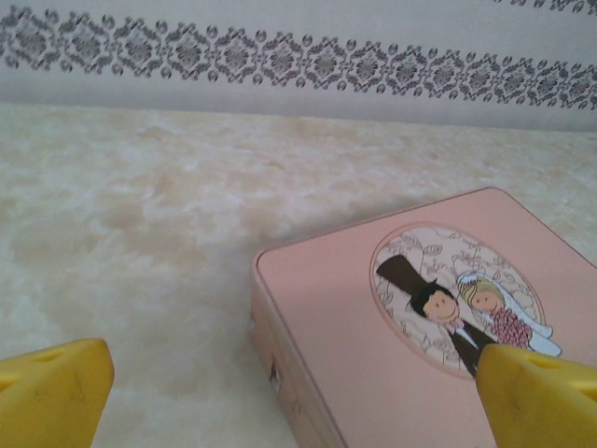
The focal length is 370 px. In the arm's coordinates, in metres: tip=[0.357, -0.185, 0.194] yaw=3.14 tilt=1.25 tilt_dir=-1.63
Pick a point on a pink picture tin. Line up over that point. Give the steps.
Pink picture tin: at (376, 313)
Going straight down, the gripper lands: below the image
Offset right in the image: about 0.066 m
Offset up in the image: about 0.078 m
Image right, in the arm's axes = (cos(yaw), sin(yaw)) = (cos(3.14), sin(3.14)) = (-1.000, 0.002)
Image up, in the arm's axes = (-sin(yaw), cos(yaw)) = (-0.002, -1.000)
Move = offset right * image right + offset up * image up = 0.066 * (-1.000, 0.002) + 0.078 * (-0.002, -1.000) = (-0.066, -0.078) m
New position = tip + move = (0.357, -0.185) + (-0.066, -0.078) = (0.291, -0.263) m
Distance to move = sqrt((-0.066)^2 + (-0.078)^2) = 0.102 m
Lined up already (within 0.02 m)? 0.102 >= 0.02, so no
